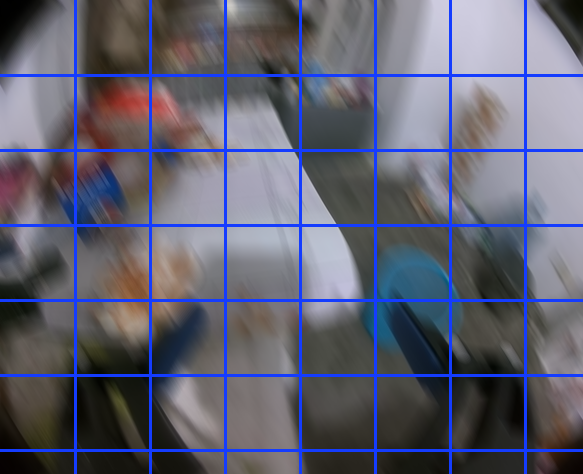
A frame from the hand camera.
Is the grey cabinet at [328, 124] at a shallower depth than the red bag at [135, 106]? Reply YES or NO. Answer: NO
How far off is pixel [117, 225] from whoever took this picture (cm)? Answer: 20
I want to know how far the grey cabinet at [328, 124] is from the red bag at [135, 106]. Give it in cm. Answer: 104
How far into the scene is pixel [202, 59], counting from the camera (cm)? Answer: 155
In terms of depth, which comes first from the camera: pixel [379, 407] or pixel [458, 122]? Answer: pixel [379, 407]
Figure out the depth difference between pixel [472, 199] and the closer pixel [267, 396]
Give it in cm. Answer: 105
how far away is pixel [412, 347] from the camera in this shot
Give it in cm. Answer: 8
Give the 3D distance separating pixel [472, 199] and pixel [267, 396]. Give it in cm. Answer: 168
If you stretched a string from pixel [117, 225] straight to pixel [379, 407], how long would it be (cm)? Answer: 73
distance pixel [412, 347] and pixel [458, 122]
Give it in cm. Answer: 173
